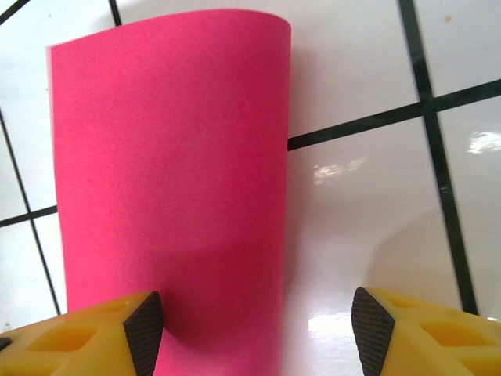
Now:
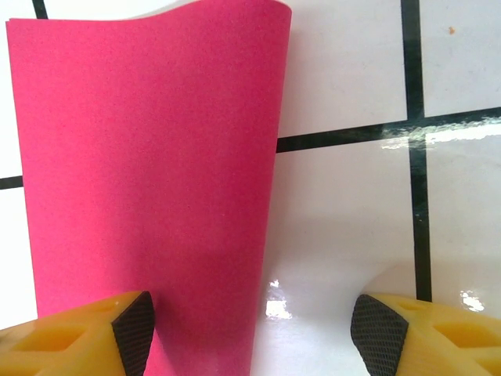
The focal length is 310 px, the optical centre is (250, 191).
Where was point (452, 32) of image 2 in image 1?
[448, 20]
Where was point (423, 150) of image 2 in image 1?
[438, 127]
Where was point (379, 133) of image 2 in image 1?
[394, 117]
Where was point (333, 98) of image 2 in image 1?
[348, 93]
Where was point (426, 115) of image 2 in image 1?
[435, 95]
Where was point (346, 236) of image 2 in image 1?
[376, 215]
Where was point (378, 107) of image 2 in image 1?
[390, 95]
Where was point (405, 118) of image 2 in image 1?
[416, 101]
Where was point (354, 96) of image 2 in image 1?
[367, 89]
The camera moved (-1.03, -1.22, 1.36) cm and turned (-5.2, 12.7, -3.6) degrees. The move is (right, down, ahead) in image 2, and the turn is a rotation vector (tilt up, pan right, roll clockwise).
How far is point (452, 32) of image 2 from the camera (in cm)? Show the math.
In image 1: (448, 20)
Lens distortion: small
Without the rotation = (448, 20) rotated by (5.2, -12.7, 3.6) degrees = (379, 13)
Shift in x = 379 − 452 = -73 px
Pixels from centre = 379 − 250 = 129 px
Depth = (focal length × move right − pixels from centre × move ahead) ÷ shift = (310 × (-1.03) − 129 × 1.36) ÷ (-73) = (-319.3 − 175.44) ÷ (-73) = -494.74 ÷ (-73) = 6.8 cm
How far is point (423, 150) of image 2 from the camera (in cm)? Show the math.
In image 1: (438, 127)
Lens distortion: small
Without the rotation = (438, 127) rotated by (5.2, -12.7, 3.6) degrees = (361, 114)
Shift in x = 361 − 423 = -62 px
Pixels from centre = 361 − 250 = 111 px
Depth = (focal length × move right − pixels from centre × move ahead) ÷ shift = (310 × (-1.03) − 111 × 1.36) ÷ (-62) = (-319.3 − 150.96) ÷ (-62) = -470.26 ÷ (-62) = 7.6 cm
